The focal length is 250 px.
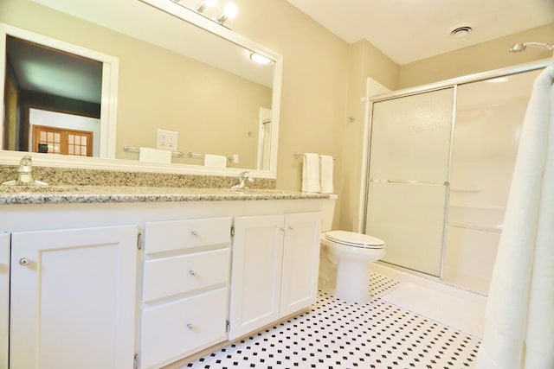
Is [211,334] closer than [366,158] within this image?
Yes

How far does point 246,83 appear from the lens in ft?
5.85

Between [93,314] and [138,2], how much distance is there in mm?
1504

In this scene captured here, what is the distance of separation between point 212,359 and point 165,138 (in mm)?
1171

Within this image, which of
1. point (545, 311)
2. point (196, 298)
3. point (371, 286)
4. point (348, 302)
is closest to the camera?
point (545, 311)

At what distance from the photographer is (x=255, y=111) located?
183cm

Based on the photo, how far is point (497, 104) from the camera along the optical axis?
2.40 meters

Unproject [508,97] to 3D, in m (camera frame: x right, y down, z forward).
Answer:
(2.17, -0.82, 2.32)

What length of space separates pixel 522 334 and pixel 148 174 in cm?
151

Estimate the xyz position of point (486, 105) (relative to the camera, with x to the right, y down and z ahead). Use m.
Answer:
(2.08, -0.78, 2.46)

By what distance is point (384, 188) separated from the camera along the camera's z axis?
8.14 ft

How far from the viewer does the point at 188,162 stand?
151 centimetres

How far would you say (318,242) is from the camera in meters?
1.59

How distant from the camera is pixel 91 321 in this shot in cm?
85

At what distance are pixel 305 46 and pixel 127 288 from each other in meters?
2.13

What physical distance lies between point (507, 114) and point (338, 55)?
1.70 m

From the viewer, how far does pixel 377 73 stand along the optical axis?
2604mm

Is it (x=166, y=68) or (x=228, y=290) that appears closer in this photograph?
(x=228, y=290)

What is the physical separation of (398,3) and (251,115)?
4.73 ft

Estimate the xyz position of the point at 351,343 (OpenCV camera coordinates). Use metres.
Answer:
(0.40, 0.86, 1.34)

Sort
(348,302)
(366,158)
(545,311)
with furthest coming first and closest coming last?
(366,158) > (348,302) > (545,311)

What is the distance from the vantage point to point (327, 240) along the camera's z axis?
1.89m

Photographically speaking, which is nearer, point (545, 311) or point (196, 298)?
point (545, 311)
